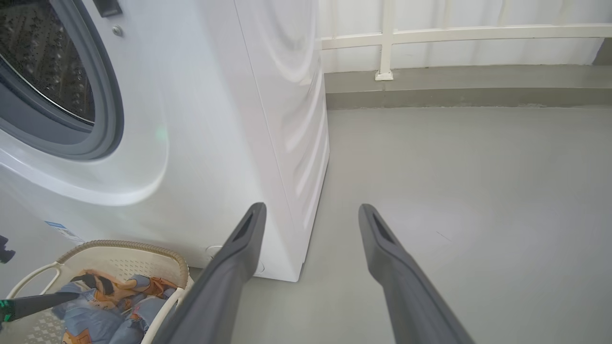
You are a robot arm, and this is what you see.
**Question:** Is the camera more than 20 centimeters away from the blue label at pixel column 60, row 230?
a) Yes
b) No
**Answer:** a

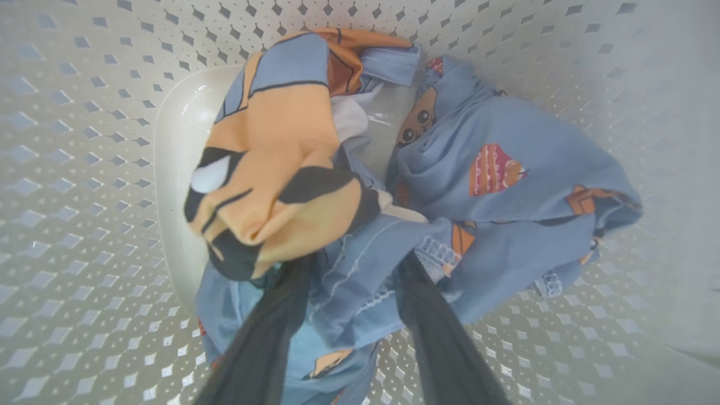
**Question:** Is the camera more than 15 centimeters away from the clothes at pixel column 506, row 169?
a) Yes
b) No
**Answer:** b

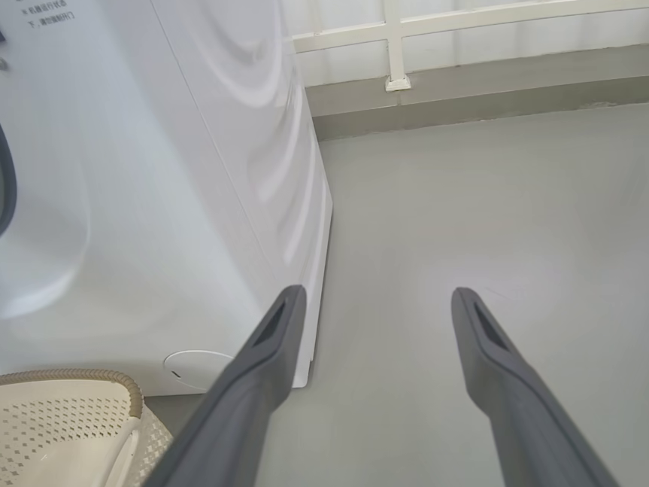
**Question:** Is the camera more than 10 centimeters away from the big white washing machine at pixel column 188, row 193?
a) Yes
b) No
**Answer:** a

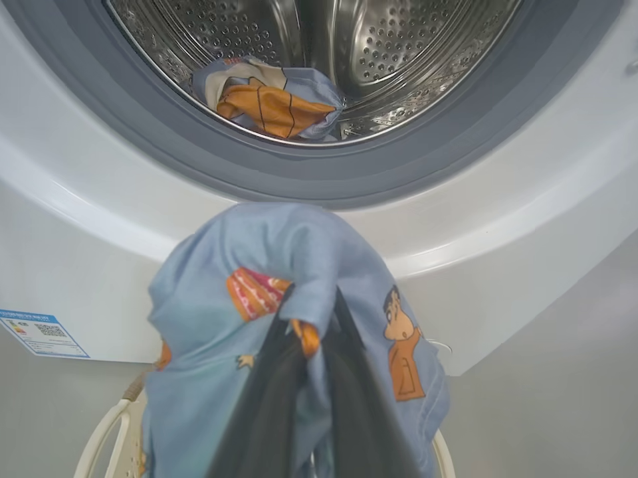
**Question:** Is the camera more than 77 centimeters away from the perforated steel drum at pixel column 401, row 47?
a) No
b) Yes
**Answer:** a

